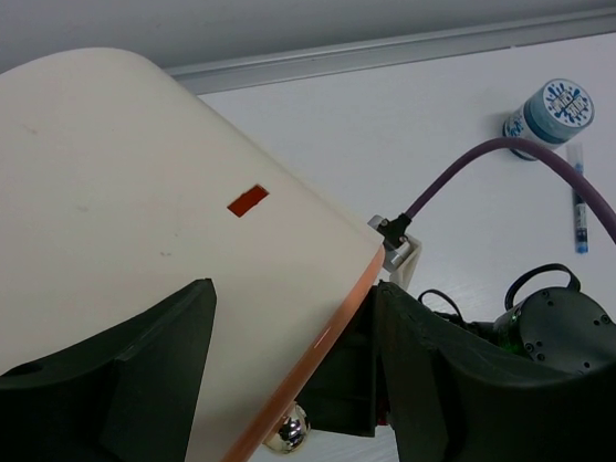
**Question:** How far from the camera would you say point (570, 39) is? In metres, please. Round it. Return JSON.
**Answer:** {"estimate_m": 0.59}

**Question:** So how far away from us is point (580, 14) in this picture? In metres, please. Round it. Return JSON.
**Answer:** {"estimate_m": 0.61}

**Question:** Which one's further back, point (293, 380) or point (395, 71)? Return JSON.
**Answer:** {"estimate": "point (395, 71)"}

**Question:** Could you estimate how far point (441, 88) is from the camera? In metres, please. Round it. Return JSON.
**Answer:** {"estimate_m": 0.52}

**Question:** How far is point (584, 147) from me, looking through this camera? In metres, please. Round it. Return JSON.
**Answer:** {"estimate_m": 0.53}

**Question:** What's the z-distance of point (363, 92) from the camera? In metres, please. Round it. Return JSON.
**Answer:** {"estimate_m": 0.50}

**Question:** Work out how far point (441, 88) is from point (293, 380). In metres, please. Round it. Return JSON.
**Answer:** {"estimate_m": 0.46}

